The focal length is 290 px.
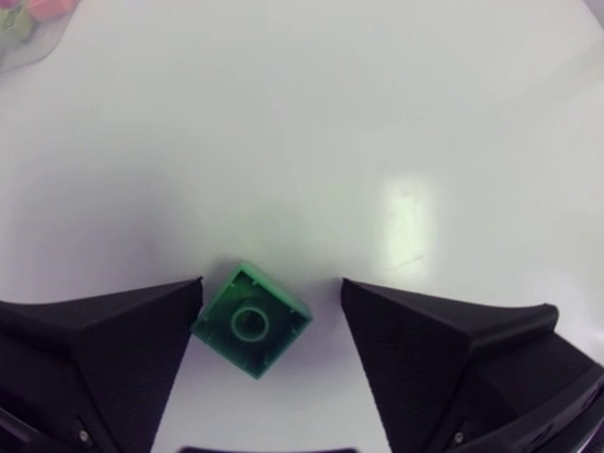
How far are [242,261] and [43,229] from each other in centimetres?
11.7

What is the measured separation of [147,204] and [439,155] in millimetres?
140

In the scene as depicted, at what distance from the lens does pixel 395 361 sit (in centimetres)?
7.3

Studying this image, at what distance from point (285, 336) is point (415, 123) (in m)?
0.115

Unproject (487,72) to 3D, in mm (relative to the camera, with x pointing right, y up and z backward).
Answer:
(119, 93, -132)

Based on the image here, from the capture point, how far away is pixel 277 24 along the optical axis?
12.2 centimetres

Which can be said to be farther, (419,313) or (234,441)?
(234,441)

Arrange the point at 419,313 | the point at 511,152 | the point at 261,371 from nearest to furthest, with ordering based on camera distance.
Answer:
the point at 419,313, the point at 261,371, the point at 511,152

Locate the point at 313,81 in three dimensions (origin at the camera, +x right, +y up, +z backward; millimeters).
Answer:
(7, 68, -122)

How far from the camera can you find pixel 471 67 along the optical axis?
0.131m

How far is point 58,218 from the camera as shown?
11.1cm

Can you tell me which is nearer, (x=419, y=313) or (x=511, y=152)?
(x=419, y=313)

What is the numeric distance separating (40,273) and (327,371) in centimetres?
16.3

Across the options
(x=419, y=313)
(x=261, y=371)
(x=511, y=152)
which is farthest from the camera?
(x=511, y=152)

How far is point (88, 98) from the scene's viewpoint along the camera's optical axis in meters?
0.113

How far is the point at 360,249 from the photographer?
0.122 m

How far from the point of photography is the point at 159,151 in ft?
0.381

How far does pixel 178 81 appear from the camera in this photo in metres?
0.117

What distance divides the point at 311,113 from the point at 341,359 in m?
0.112

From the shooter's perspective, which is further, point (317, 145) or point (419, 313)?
point (317, 145)

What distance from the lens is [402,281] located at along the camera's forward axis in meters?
0.123

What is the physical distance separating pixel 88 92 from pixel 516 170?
0.248 m

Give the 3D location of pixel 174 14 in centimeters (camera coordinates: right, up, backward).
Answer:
(-7.0, 12.0, -11.7)
